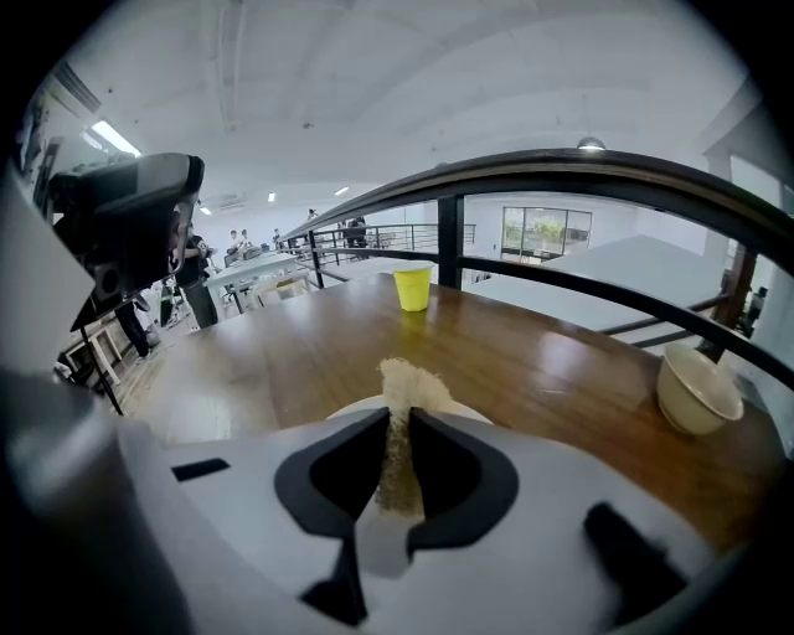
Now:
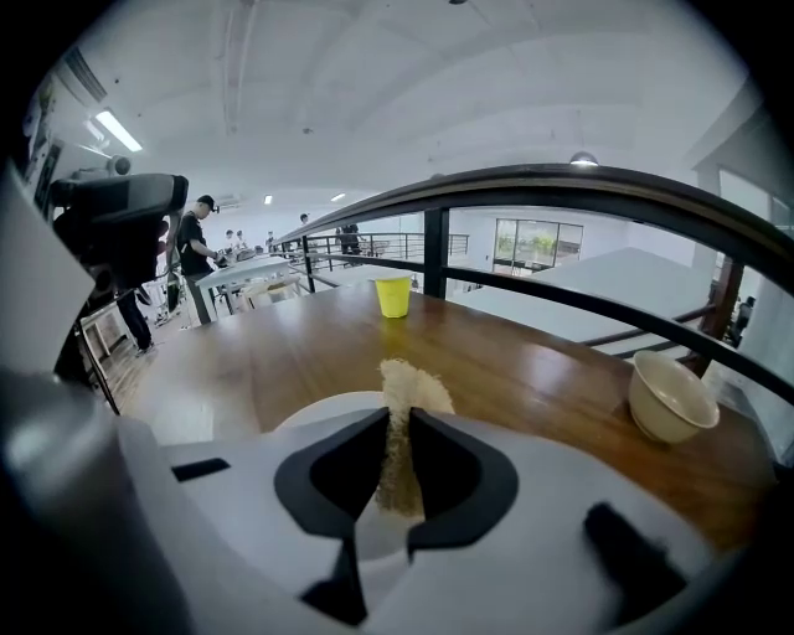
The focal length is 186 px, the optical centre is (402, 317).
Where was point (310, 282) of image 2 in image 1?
[319, 277]
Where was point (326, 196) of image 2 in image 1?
[330, 190]
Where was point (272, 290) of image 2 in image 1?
[281, 287]
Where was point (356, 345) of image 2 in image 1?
[376, 340]
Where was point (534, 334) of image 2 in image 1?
[557, 324]
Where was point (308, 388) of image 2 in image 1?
[330, 388]
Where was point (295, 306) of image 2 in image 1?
[306, 303]
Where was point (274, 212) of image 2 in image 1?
[279, 209]
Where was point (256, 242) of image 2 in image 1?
[261, 240]
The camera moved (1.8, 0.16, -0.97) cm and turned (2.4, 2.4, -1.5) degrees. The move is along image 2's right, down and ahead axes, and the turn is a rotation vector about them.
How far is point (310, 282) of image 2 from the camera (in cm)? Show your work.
Match in image 1: (319, 277)
Lens distortion: small
Without the rotation = (319, 277) rotated by (-2.4, -2.4, 1.5) degrees = (311, 282)
Disparity in x = 311 − 310 = 1 px, too small to triangulate
Depth ≈ 162.5 cm
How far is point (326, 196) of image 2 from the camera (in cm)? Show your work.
Match in image 1: (330, 190)
Lens distortion: too large to triangulate
Depth ≈ 437.7 cm
